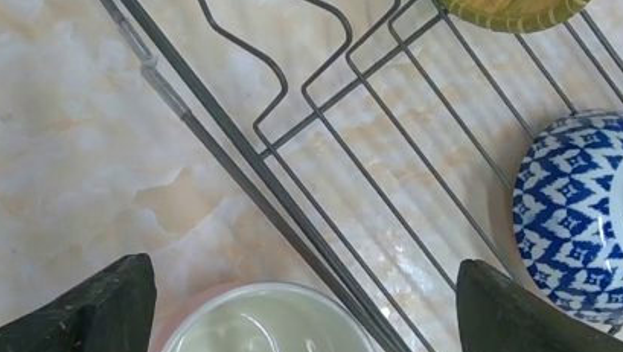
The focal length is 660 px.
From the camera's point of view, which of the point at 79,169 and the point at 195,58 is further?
the point at 195,58

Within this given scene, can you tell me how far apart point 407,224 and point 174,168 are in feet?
0.414

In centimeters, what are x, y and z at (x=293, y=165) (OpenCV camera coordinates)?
(-1.0, -0.5, 34.0)

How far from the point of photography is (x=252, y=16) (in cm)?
34.4

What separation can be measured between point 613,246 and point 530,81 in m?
0.117

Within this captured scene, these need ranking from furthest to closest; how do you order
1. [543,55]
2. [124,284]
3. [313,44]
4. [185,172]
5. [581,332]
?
[543,55]
[313,44]
[185,172]
[124,284]
[581,332]

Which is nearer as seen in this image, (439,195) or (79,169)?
(79,169)

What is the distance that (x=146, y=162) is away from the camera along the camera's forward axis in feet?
1.051

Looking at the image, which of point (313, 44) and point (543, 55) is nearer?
point (313, 44)

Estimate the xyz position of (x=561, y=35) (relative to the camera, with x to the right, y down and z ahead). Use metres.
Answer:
(0.149, -0.084, 0.396)

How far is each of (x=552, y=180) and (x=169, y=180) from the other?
0.191 m

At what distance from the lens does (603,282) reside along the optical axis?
31.5cm

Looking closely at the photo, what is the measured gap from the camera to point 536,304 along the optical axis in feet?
0.367

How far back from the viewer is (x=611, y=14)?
411 millimetres

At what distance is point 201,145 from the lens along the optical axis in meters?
0.329

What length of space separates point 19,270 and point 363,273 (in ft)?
0.550

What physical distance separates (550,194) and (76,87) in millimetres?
240

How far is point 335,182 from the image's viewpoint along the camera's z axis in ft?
1.134

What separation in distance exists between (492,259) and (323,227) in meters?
0.099

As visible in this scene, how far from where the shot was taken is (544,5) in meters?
0.286

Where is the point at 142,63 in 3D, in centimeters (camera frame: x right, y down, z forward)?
(-8.4, -5.6, 32.5)

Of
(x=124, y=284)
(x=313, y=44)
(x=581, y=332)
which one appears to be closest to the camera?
(x=581, y=332)

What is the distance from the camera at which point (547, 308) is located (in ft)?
0.361
